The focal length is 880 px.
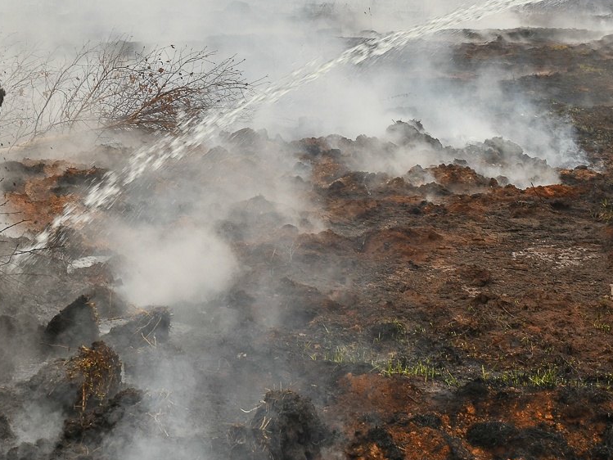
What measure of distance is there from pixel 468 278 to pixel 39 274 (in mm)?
2658

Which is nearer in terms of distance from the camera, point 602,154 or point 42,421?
point 42,421

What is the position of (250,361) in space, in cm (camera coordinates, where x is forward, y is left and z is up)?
(433, 28, -64)

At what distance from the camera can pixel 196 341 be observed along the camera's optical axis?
447cm

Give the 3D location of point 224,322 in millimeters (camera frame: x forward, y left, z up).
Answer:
(4746, 450, -500)

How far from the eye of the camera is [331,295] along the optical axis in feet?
17.4

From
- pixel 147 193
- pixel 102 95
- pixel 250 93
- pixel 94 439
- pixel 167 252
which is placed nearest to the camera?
pixel 94 439

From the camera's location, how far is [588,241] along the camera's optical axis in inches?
257

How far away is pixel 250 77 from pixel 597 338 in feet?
27.8

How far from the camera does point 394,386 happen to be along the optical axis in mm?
4113

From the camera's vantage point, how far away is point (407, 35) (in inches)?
352

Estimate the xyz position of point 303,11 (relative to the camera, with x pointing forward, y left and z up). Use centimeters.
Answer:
(2841, 16, 705)

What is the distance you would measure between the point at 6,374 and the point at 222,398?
97 centimetres

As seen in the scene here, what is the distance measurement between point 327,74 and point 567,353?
26.7ft

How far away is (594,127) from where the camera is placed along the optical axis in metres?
11.1

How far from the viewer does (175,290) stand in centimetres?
524

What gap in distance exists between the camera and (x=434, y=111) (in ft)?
36.3

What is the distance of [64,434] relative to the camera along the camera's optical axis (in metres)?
3.41

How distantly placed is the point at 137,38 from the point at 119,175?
741cm

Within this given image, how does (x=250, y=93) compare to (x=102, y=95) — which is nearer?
(x=102, y=95)

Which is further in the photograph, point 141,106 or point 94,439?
point 141,106

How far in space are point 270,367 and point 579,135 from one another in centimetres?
743

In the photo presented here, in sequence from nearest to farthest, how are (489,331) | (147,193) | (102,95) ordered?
(489,331), (147,193), (102,95)
